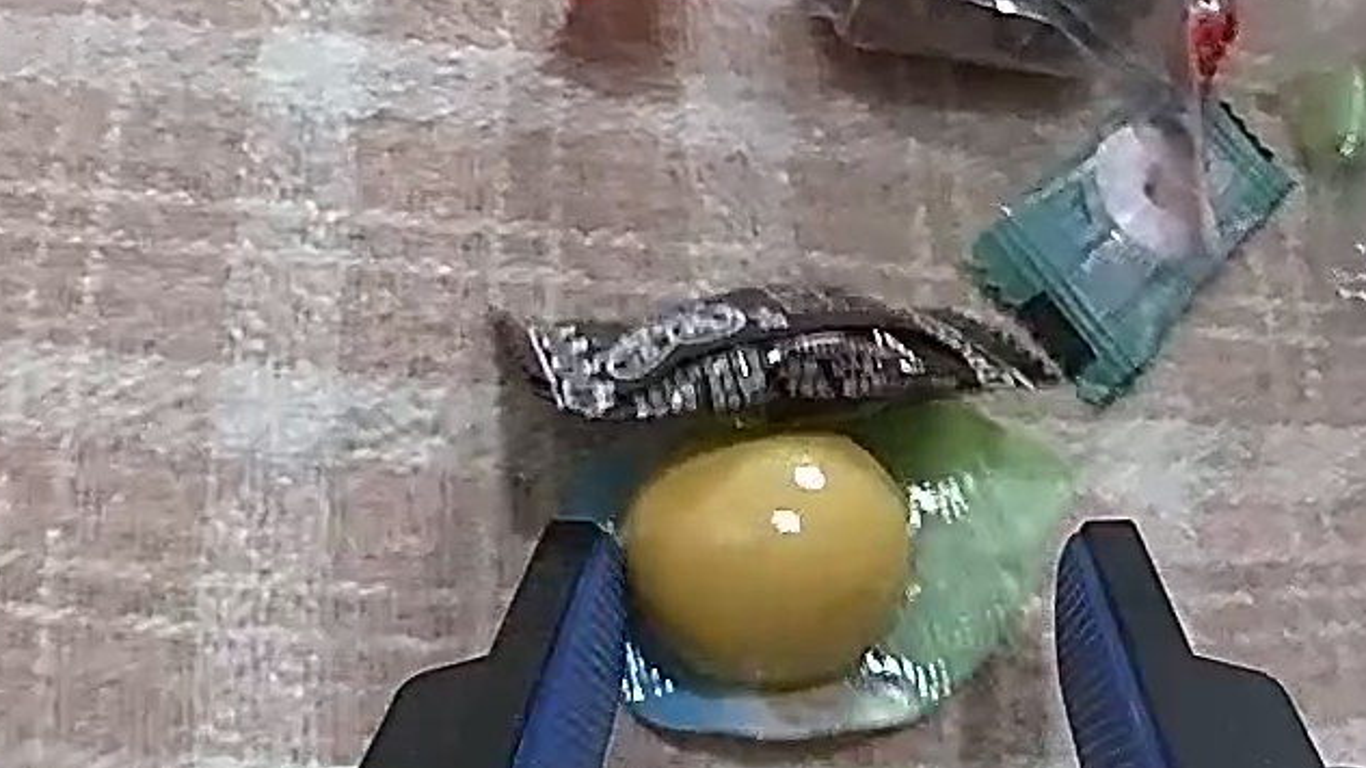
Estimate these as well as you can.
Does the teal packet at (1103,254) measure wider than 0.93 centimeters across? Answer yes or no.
yes
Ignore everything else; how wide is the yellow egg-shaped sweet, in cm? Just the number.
2.6
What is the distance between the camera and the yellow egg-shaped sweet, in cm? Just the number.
11.6
